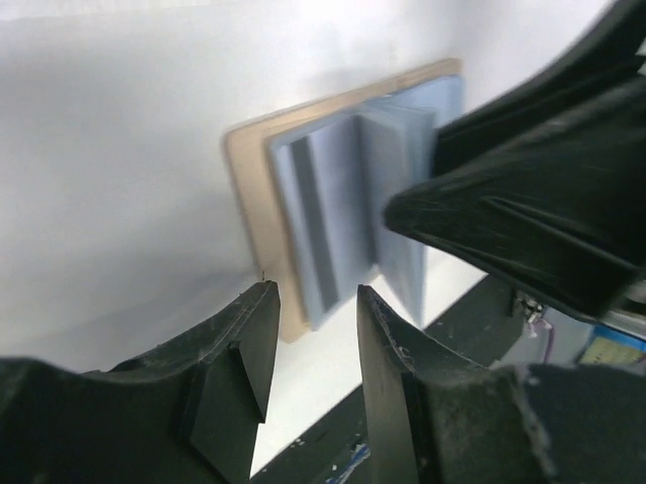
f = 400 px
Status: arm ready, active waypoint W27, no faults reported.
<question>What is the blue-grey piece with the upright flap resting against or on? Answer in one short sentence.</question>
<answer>It is on a tan, wood-coloured board.</answer>
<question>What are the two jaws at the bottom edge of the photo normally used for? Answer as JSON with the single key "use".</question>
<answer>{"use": "gripping and holding objects"}</answer>
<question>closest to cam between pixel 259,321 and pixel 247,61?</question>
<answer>Pixel 259,321.</answer>
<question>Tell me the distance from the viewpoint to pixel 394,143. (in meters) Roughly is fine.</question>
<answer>0.16 m.</answer>
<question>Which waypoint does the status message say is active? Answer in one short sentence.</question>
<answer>The active waypoint is W27.</answer>
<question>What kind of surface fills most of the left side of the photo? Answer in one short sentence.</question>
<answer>It is a plain white surface that looks like a tabletop.</answer>
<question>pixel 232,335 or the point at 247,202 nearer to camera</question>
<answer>Pixel 232,335.</answer>
